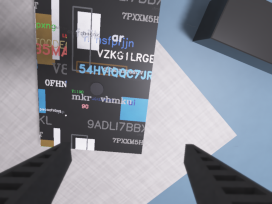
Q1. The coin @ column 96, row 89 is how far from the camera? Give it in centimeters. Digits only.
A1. 25.9

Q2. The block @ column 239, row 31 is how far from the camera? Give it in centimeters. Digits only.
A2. 19.5

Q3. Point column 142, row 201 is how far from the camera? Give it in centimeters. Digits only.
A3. 33.0

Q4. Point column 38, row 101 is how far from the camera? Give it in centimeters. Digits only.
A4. 26.4

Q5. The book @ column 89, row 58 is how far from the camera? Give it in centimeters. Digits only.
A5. 25.0

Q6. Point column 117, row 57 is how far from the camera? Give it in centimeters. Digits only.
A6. 25.0

